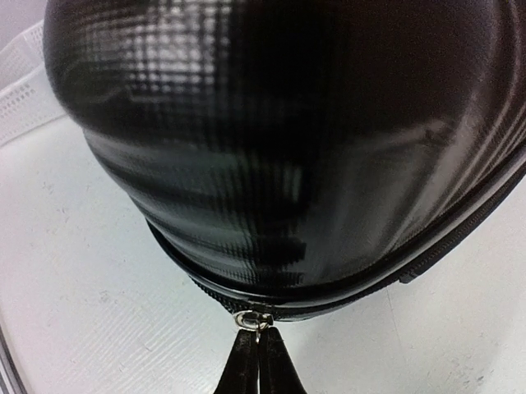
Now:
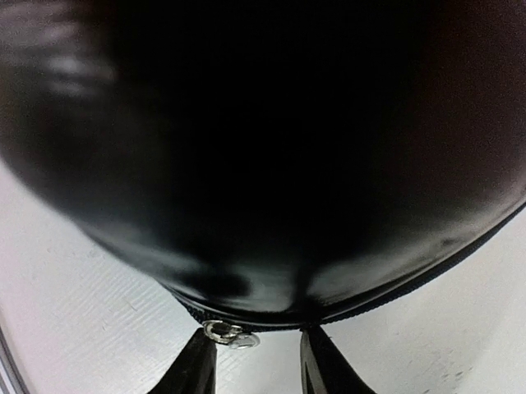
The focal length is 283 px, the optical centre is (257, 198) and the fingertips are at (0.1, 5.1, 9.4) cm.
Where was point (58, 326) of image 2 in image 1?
[76, 370]
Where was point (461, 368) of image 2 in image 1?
[482, 372]
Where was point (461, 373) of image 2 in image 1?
[482, 378]
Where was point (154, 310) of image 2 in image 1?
[169, 349]
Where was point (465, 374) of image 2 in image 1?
[487, 378]
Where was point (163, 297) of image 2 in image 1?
[177, 335]
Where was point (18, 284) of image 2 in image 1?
[34, 331]
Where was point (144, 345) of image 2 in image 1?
[161, 383]
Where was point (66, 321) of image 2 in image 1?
[83, 365]
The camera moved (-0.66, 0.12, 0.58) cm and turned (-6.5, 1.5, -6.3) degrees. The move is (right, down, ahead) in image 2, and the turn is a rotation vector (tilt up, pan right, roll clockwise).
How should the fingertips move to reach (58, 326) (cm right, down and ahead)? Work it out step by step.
Same point in image 1: (76, 370)
Lens distortion: too large to triangulate
Depth by eye ≈ 18.2 cm
Right of the camera ≈ -16.9 cm
Down from the camera ≈ 10.9 cm
From the fingertips = (right, down, depth) − fingertips = (-16.9, 10.9, 18.2) − (0.1, 5.1, 9.4) = (-17.0, 5.8, 8.8) cm
Is that point where the fingertips would close? no
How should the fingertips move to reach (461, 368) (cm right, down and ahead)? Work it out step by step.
Same point in image 1: (482, 372)
Lens distortion: too large to triangulate
Depth by eye ≈ 15.7 cm
Right of the camera ≈ 16.5 cm
Down from the camera ≈ 13.7 cm
From the fingertips = (right, down, depth) − fingertips = (16.5, 13.7, 15.7) − (0.1, 5.1, 9.4) = (16.4, 8.6, 6.3) cm
Is that point where the fingertips would close? no
